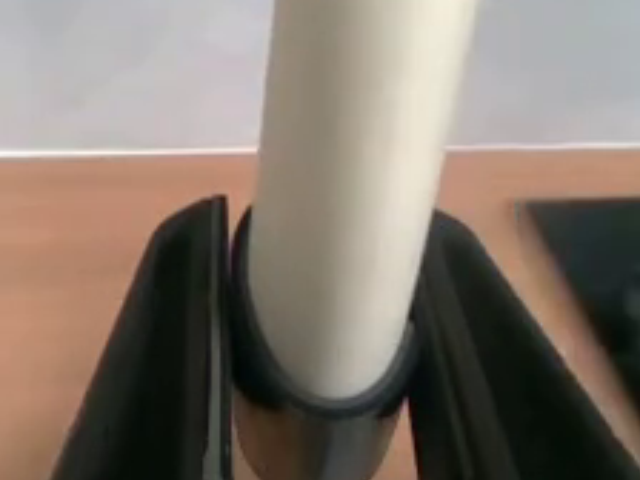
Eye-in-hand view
**For this image, determine the depth of the spot at pixel x=112, y=70. Measure in inches. Roughly is fine.**
I'd estimate 30in.

**Camera distance of the spot at pixel x=61, y=115? Measure in inches. Roughly is fine.**
Maybe 31in.

**Depth reading at the spot at pixel x=1, y=218? Measure in inches. Roughly is fine.**
About 28in from the camera.

**the spot at pixel x=50, y=387 vs the spot at pixel x=524, y=21, which is further away**
My answer is the spot at pixel x=524, y=21.

**what is distance of the spot at pixel x=210, y=75 to the camera
Measure in inches. Roughly is fine.**
31in, roughly.

**Let me know the depth of the spot at pixel x=64, y=147. Measure in inches. Roughly is fine.**
It's 31in away.

**Please give distance of the spot at pixel x=61, y=115 from the spot at pixel x=50, y=387. Measure in inches. Roughly is fine.**
Somewhere around 10in.

